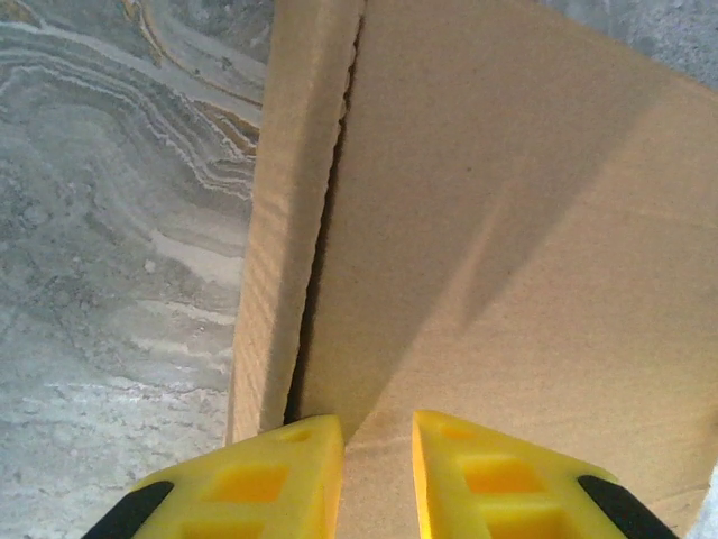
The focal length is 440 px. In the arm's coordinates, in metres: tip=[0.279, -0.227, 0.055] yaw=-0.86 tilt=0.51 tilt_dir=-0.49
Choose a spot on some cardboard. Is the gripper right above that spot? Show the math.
Cardboard: pixel (509, 275)
Spot straight below the gripper: (357, 420)
Gap right in the image: about 0.043 m
Gap up in the image: about 0.028 m
Image right, in the arm's axes = (cos(yaw), sin(yaw)) = (cos(-0.86), sin(-0.86)) = (0.652, -0.758)
Image up, in the arm's axes = (-sin(yaw), cos(yaw)) = (0.758, 0.652)
Move = gap right * image right + gap up * image up = 0.043 * (0.652, -0.758) + 0.028 * (0.758, 0.652) = (0.049, -0.014) m
New position = tip + move = (0.279, -0.227) + (0.049, -0.014) = (0.328, -0.241) m
Length of the move = sqrt(0.049^2 + (-0.014)^2) = 0.051 m
Lined up (within 0.02 m)? 0.051 >= 0.02, so no
